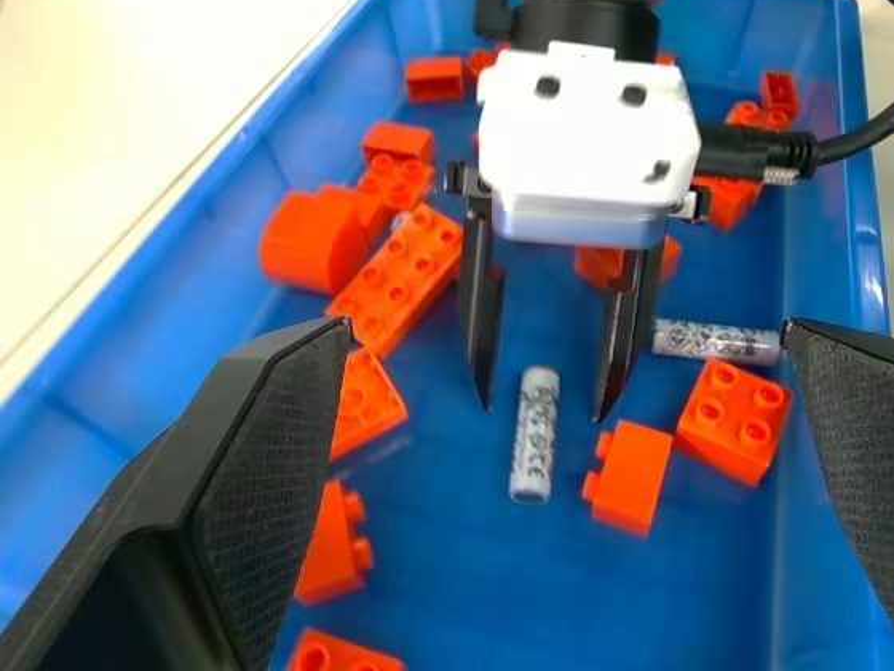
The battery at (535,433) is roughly thirteen millimetres across.
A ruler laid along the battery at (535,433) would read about forty-five millimetres.
